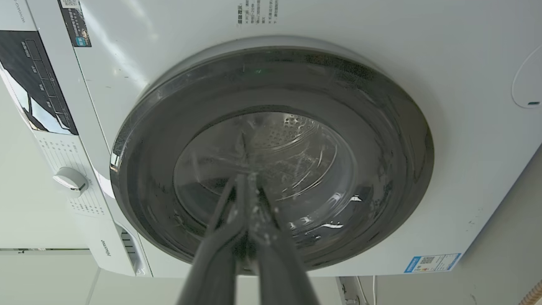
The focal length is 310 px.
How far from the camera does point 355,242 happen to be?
586 millimetres

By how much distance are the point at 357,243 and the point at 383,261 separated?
0.160 m

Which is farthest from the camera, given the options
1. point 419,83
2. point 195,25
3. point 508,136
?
point 508,136

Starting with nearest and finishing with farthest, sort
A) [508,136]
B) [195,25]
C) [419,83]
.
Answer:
[195,25] < [419,83] < [508,136]

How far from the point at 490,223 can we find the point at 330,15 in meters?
0.593

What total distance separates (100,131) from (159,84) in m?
0.159

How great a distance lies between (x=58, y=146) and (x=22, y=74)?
0.122 metres

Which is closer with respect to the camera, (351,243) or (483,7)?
(483,7)

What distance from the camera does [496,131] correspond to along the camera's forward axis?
50.9cm

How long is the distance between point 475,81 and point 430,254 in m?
0.421

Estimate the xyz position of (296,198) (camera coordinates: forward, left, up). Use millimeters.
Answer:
(618, -49, -92)

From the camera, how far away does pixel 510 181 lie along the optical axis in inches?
23.13

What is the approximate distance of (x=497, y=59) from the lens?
433 mm

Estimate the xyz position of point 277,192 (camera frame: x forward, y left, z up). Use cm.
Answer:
(60.9, -1.1, -8.0)

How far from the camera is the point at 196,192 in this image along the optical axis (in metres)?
0.543

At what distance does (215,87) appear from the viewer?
1.177ft

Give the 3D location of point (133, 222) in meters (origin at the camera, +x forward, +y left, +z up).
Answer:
(0.495, 0.233, -0.117)

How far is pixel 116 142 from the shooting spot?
1.290 feet

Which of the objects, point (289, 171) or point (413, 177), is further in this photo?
point (289, 171)

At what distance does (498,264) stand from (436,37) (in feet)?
1.718

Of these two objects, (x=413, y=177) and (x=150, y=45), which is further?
(x=413, y=177)

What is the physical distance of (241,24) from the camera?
36.4 centimetres

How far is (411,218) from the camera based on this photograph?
614 millimetres
